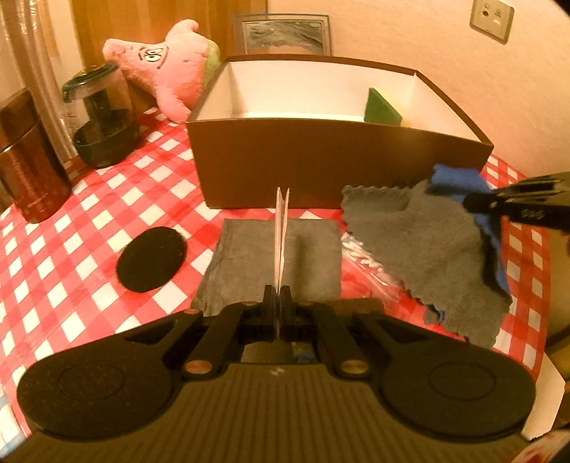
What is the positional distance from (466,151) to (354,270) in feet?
0.60

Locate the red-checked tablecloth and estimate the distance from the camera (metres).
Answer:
(89,221), 0.298 metres

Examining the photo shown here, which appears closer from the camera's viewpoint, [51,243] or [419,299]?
[419,299]

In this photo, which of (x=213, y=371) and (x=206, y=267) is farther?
(x=206, y=267)

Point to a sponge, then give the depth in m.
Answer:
(383,108), 0.368 m

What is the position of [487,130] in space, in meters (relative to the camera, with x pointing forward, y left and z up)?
(0.403, -0.444, 0.202)

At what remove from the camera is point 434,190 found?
0.791ft

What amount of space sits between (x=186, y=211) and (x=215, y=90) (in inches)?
6.47

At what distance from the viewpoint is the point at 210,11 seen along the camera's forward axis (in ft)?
1.46

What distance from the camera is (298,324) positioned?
96 millimetres

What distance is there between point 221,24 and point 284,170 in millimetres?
499

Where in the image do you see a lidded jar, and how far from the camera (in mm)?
(103, 118), 318 mm

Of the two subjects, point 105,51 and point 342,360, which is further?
point 105,51

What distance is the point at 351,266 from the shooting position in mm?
264

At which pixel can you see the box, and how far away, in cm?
(320,167), 26.3 cm

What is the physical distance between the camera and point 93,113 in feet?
0.99

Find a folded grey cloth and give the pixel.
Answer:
(270, 263)

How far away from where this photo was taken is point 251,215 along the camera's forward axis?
1.007ft

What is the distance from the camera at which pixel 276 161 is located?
0.26 m

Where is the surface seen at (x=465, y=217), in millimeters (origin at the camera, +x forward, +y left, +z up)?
(223, -192, 10)

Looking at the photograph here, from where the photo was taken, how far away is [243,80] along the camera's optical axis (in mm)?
406

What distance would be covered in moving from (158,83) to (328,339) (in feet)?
1.58

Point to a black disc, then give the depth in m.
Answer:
(151, 259), 0.262 m
